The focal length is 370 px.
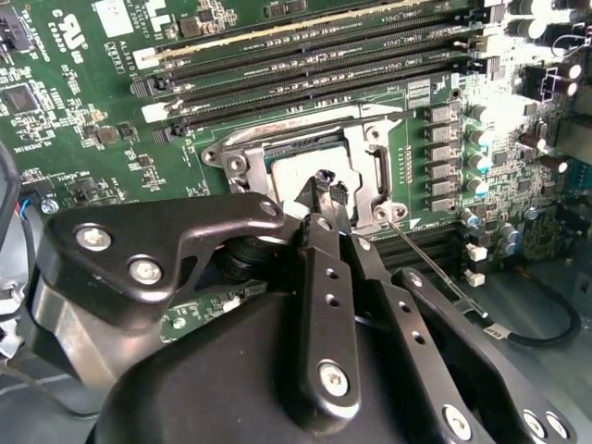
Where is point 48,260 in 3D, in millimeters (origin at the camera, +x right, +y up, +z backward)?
(-45, -7, -67)

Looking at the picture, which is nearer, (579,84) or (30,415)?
(579,84)

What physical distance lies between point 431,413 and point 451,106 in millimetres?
160

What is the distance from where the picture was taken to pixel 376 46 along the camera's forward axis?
0.166 m

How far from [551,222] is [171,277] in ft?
0.797

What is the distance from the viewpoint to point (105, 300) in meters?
0.066

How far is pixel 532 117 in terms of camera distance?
7.56 inches

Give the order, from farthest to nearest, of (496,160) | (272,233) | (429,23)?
(496,160) > (429,23) > (272,233)

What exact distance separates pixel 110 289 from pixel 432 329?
84 mm

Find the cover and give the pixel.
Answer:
[368, 171]

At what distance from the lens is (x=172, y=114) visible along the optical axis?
0.546 feet

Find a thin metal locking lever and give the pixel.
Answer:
(434, 268)

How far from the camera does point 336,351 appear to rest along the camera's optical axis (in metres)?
0.069

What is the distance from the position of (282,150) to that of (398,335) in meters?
0.121

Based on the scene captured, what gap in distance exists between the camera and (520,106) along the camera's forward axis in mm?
189

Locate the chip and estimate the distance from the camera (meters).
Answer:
(298, 171), 0.184 meters

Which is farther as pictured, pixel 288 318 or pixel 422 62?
pixel 422 62

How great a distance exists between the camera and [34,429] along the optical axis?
0.207 meters

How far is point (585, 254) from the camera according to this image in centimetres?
22.4

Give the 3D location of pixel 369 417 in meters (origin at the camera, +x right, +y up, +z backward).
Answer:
(0.014, -0.036, -0.067)
